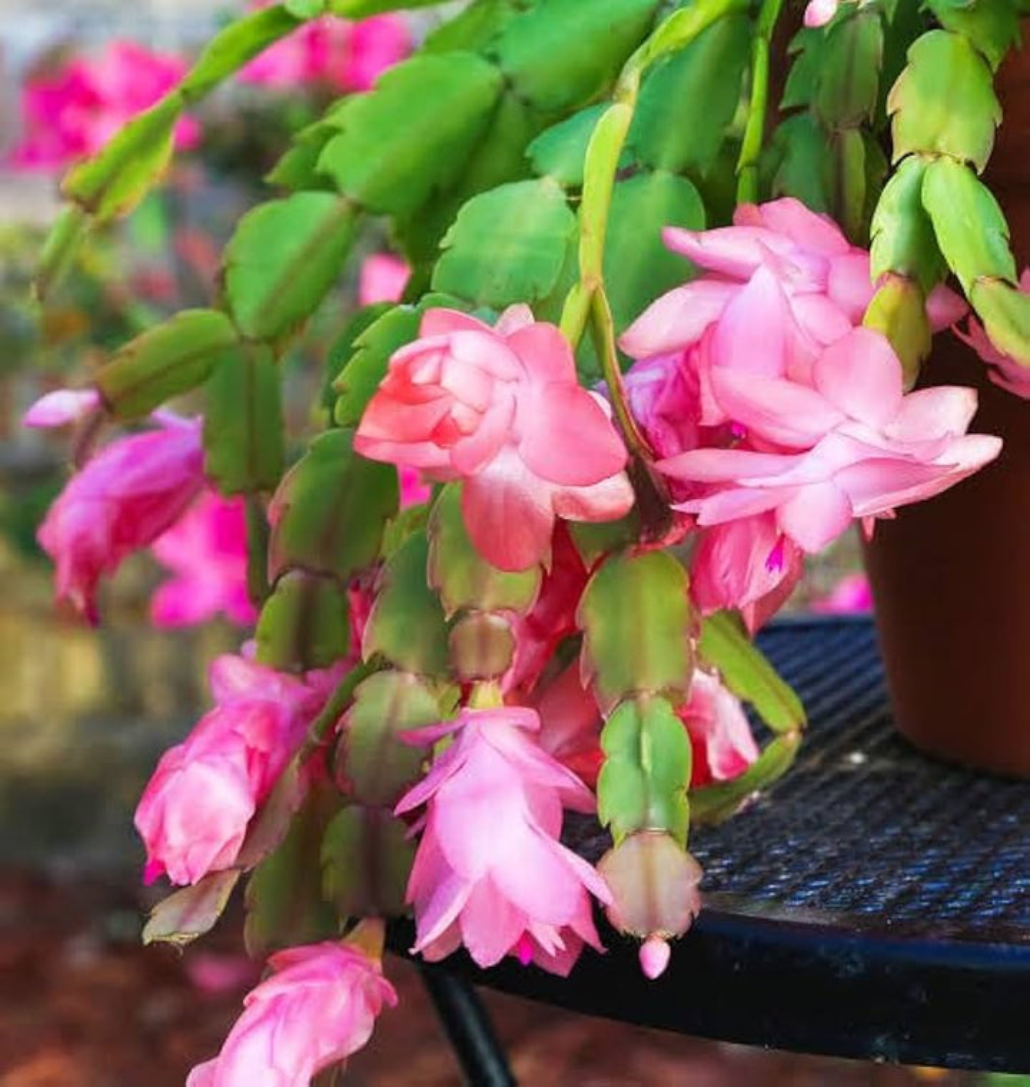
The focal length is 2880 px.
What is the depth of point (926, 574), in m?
0.711
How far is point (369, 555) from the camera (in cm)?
60.1
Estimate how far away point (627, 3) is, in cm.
64.3
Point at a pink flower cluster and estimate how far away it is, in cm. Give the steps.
Position in the image: (787, 402)
Edge pixels: (756, 208), (781, 599)
Apparent size = sqrt((781 - 756)^2 + (599 - 208)^2) = 392 px
Actual size: about 7.4 cm
Depth = focal length * actual size / apparent size = 2880 * 7.4 / 392 = 54.4 cm
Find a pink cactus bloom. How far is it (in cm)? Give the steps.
Position in the image: (764, 312)
Edge pixels: (627, 329), (953, 292)
Apparent size = sqrt((953 - 627)^2 + (329 - 292)^2) = 328 px
Actual size: about 6.4 cm
Depth = focal length * actual size / apparent size = 2880 * 6.4 / 328 = 56.2 cm
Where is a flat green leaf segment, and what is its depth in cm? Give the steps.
Position in the image: (411, 130)
Edge pixels: (341, 190), (489, 63)
Apparent size = sqrt((489 - 341)^2 + (190 - 63)^2) = 195 px
Actual size: about 4.3 cm
Depth = focal length * actual size / apparent size = 2880 * 4.3 / 195 = 63.5 cm
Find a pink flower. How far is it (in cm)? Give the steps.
Position in the image: (849, 449)
Edge pixels: (680, 504), (974, 409)
Apparent size = sqrt((974 - 680)^2 + (504 - 409)^2) = 309 px
Actual size: about 5.7 cm
Depth = focal length * actual size / apparent size = 2880 * 5.7 / 309 = 53.1 cm
